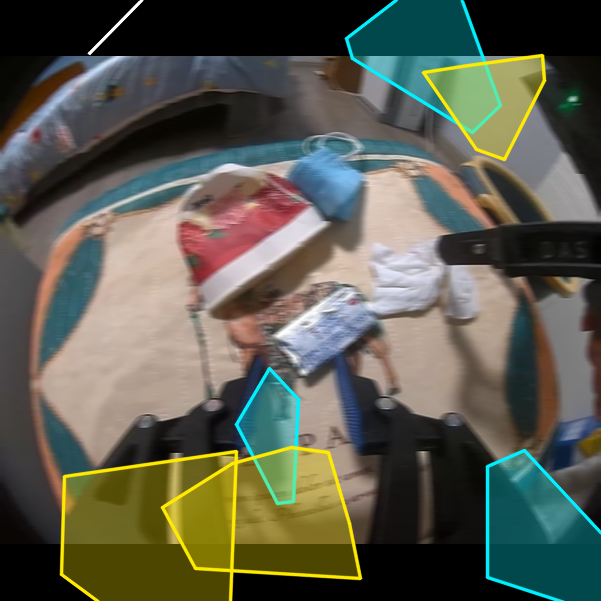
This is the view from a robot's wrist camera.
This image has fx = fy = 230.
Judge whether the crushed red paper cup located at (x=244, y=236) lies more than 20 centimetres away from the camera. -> no
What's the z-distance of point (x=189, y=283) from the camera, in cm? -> 14.3 centimetres
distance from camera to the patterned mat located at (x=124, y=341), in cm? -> 12.2 centimetres
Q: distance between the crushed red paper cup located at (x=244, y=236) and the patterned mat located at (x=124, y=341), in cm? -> 10.9 centimetres
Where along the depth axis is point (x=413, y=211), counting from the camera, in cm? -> 17.9 centimetres
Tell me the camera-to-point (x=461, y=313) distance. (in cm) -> 13.6 centimetres
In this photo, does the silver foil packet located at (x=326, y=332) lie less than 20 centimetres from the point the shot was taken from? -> yes
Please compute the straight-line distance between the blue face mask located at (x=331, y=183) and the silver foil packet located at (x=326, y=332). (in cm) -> 9.6 centimetres
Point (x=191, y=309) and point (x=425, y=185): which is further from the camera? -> point (x=425, y=185)
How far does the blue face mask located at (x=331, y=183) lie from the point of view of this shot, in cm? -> 13.8 centimetres
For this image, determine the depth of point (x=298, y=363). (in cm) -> 12.0 centimetres
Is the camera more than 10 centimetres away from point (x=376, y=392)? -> no
